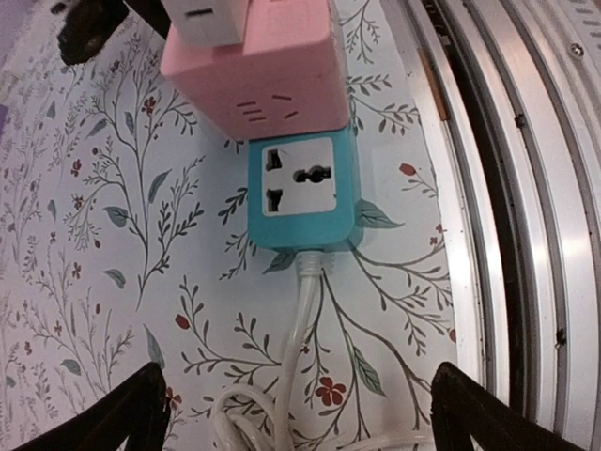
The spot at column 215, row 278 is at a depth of 18cm.
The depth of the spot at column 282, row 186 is 14cm.
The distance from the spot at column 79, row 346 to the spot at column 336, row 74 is 27cm.
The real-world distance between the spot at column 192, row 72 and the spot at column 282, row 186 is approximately 6cm.
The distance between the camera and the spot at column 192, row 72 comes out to 9cm.
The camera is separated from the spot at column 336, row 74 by 10cm.
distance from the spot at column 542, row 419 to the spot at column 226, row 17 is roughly 22cm
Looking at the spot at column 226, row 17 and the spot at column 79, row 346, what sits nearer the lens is the spot at column 226, row 17.
